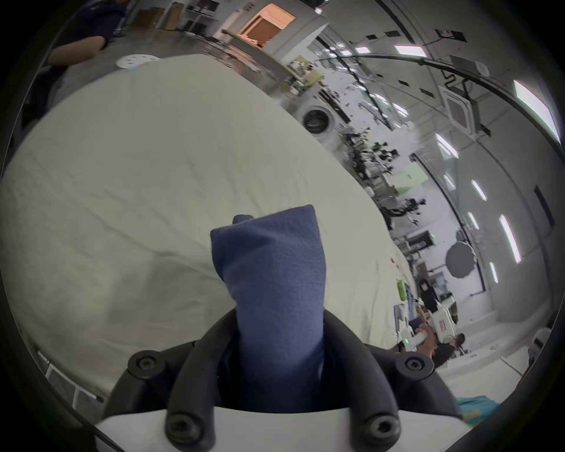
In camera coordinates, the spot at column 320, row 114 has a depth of 181.4 cm.
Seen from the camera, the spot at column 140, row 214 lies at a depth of 16.8 cm.
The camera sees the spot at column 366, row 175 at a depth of 485.2 cm.
